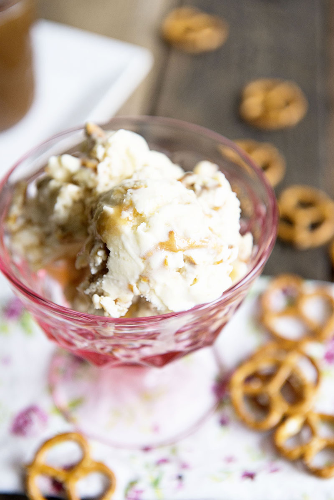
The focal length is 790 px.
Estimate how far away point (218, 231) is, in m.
0.260
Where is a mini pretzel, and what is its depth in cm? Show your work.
Position in the image: (272, 385)
Edge pixels: (236, 411), (310, 357)
Apparent size = sqrt((310 - 236)^2 + (411 - 357)^2) = 92 px
Physical size: about 3.7 cm
Depth = focal length * physical size / apparent size = 790 * 3.7 / 92 = 31.8 cm
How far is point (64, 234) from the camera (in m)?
0.278
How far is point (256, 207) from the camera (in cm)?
30.2
